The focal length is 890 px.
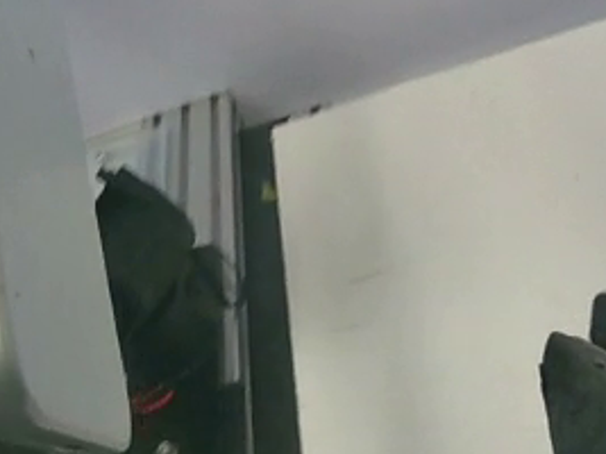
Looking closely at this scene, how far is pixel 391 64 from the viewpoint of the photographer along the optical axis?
0.840 meters

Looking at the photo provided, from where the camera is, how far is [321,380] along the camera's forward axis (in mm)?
573

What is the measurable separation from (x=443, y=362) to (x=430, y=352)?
0.47 inches

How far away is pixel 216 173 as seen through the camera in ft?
2.514

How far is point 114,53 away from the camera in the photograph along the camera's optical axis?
2.662 ft

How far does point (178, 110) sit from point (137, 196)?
0.339m

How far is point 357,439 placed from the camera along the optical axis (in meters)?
0.531

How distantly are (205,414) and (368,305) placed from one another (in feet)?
0.433

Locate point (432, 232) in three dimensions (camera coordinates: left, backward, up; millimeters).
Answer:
(-92, -633, -5)

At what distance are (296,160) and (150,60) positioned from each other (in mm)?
182

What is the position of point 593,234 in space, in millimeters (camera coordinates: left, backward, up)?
(-191, -581, -6)

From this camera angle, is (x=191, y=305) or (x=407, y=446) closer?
(x=407, y=446)

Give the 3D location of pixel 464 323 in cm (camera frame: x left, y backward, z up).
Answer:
(-10.3, -56.5, -6.2)

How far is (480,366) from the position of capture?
0.539m

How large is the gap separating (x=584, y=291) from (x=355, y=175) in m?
0.219

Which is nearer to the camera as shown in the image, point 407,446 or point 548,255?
point 407,446

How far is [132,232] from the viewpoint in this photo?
20.48 inches

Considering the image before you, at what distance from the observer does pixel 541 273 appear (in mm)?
572

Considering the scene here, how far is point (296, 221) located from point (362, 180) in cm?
6.1

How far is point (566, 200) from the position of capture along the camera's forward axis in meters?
0.611
